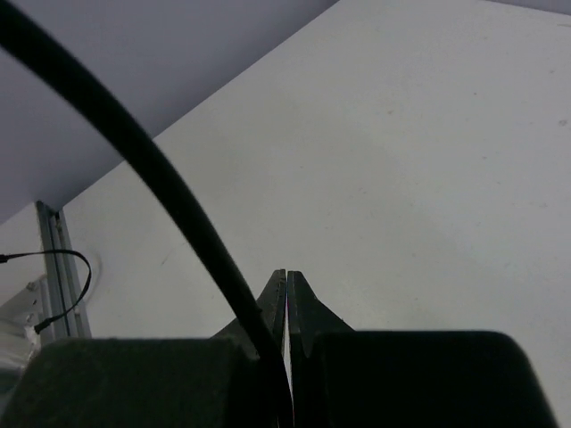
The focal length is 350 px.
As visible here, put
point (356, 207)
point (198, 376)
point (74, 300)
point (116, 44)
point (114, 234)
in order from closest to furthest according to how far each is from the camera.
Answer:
point (198, 376) → point (356, 207) → point (74, 300) → point (114, 234) → point (116, 44)

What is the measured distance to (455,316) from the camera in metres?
0.28

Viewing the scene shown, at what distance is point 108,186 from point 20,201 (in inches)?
6.47

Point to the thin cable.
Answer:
[152, 168]

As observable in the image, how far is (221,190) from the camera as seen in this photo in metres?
0.47

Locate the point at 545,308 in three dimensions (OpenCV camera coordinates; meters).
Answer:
(0.196, 0.071, 0.266)

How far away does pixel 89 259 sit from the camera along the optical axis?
48.5cm

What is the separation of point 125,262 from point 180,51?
0.37 metres

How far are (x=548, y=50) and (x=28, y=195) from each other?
789 millimetres

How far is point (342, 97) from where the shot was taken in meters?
0.49

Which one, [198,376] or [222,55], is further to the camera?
[222,55]

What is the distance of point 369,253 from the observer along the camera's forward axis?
34.3 centimetres

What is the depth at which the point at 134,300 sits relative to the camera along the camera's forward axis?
0.41 metres

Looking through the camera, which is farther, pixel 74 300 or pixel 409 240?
pixel 74 300

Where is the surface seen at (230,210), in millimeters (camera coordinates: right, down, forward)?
(-75, -7, 442)

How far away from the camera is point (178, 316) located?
0.38 metres

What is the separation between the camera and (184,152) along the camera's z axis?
550 mm

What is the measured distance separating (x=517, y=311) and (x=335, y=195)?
0.20m
